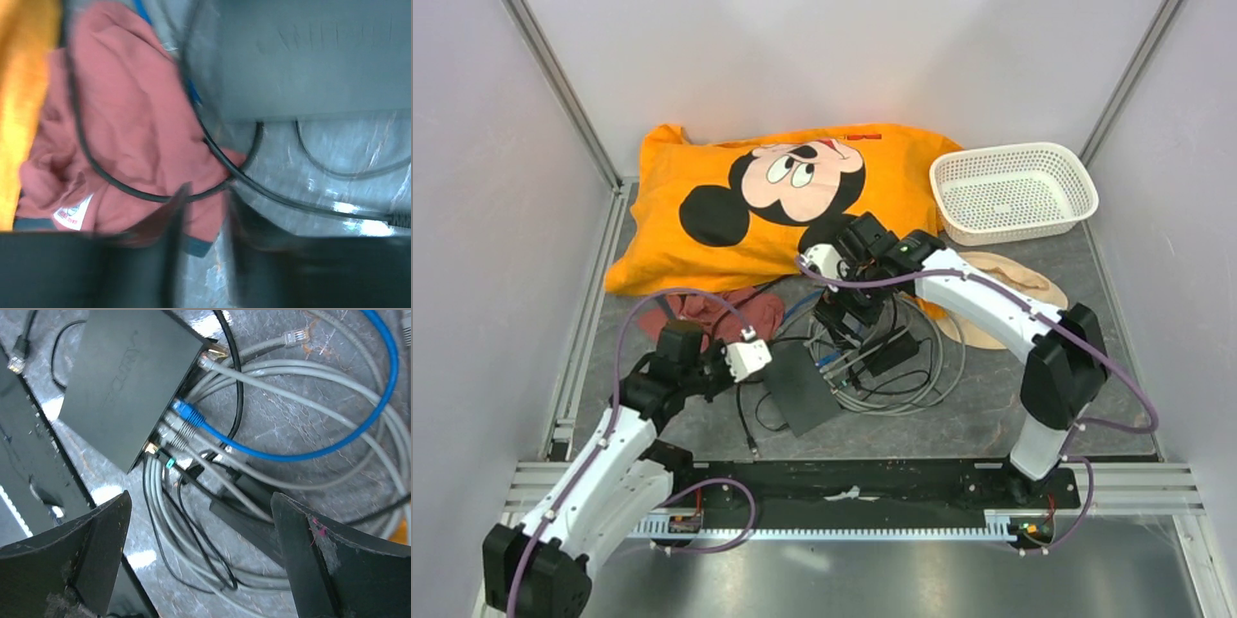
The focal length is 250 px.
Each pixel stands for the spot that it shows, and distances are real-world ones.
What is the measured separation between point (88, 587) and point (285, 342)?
0.243 meters

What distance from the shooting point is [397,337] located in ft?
0.705

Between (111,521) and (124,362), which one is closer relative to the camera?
(111,521)

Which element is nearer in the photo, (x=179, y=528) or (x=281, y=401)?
(x=281, y=401)

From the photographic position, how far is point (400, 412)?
23.2 cm

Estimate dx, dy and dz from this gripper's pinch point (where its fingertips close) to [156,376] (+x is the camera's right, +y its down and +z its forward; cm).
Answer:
(-4.1, -9.8, 7.1)

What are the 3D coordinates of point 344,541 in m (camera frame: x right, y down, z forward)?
(0.043, 0.024, 0.077)

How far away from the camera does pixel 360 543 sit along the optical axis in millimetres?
74

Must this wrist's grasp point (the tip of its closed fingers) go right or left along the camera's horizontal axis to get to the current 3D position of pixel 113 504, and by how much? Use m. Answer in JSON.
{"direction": "left", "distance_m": 0.043}

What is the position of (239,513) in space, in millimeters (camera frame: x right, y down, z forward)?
(35, 47, 245)

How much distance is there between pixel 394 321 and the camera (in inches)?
8.34

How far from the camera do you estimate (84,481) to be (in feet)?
1.069

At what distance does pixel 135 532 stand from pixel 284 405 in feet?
0.804

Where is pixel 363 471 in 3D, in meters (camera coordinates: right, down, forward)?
(0.164, 0.006, 0.255)

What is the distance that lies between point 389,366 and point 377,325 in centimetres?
3.6

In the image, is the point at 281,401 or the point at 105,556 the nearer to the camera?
the point at 105,556

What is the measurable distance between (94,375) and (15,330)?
13.0 centimetres

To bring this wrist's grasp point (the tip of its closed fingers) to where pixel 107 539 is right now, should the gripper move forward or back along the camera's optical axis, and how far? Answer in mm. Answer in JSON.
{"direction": "back", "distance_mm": 36}

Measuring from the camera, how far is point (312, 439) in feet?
0.837

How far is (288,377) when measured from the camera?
0.242m

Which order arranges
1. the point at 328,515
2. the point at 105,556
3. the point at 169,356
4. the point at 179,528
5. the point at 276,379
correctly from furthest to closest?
the point at 179,528
the point at 328,515
the point at 276,379
the point at 169,356
the point at 105,556

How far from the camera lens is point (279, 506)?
5.38 inches

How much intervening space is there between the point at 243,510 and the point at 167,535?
11.7 cm

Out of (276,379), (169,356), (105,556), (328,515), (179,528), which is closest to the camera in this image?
(105,556)

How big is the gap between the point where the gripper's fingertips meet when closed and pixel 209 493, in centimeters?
11.0

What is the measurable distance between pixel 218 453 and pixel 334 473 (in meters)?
0.124

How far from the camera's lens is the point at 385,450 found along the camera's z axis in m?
0.245
